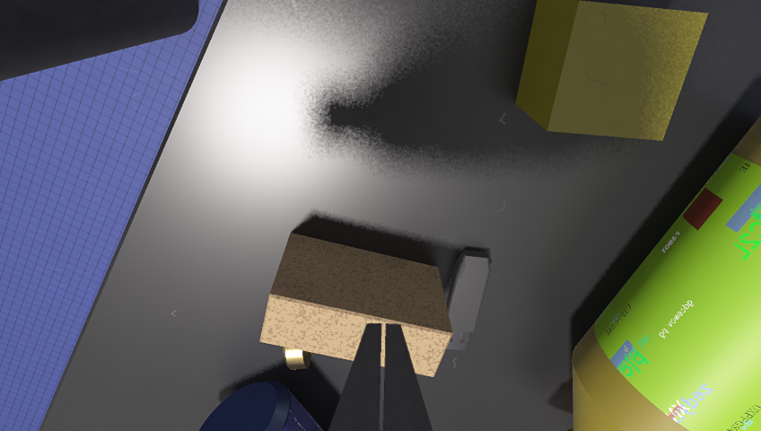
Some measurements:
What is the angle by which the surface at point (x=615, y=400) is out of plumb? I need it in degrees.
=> 28°
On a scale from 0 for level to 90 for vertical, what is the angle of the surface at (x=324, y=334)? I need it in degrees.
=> 0°
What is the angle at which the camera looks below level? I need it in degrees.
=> 64°
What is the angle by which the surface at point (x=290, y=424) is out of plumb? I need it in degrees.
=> 11°
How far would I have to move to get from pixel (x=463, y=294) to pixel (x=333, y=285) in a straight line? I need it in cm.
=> 6.3 cm
